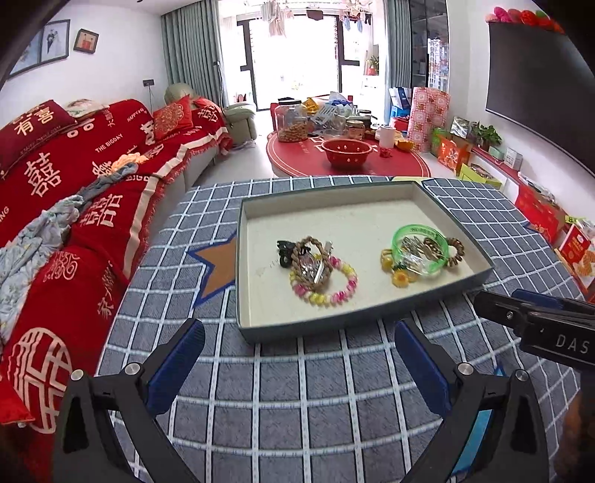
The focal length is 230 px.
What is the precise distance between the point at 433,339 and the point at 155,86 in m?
3.349

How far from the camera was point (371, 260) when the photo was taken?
0.867 ft

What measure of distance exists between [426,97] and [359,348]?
2.662m

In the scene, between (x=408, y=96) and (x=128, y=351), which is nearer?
(x=128, y=351)

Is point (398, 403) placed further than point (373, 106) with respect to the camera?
No

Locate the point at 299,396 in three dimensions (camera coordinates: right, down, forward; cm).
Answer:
(0.0, 11.6, 16.2)

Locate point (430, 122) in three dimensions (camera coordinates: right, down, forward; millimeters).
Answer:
(1410, -1433, 1899)

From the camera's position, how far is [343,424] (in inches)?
5.55

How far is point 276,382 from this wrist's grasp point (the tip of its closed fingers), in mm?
87

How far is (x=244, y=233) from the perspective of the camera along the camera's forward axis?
1.004 feet

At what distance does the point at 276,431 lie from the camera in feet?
0.459

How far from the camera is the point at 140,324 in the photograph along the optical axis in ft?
0.701

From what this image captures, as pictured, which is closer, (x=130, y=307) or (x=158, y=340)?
(x=158, y=340)

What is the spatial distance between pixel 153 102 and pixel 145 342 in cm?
299.8

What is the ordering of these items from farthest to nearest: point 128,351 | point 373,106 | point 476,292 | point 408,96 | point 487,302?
point 373,106, point 408,96, point 476,292, point 128,351, point 487,302

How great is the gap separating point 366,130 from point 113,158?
1630 mm

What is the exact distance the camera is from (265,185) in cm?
42.8

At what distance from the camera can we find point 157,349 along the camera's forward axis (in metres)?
0.073

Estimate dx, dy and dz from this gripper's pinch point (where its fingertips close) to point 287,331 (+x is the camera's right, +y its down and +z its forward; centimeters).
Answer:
(-1.1, 3.1, 5.6)

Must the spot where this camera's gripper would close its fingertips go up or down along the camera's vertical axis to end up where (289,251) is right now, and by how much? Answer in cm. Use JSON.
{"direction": "up", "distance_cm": 3.8}

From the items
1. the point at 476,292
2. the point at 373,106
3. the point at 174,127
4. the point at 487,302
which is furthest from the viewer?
the point at 373,106

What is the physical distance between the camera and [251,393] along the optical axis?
16.5cm

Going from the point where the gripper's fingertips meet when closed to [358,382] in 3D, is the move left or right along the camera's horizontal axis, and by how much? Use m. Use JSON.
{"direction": "right", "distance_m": 0.049}

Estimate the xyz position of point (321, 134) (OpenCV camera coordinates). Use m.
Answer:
(0.113, -0.624, 1.080)

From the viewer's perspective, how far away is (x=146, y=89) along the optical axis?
169.2cm

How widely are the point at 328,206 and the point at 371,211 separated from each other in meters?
0.067

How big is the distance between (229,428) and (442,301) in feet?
0.802
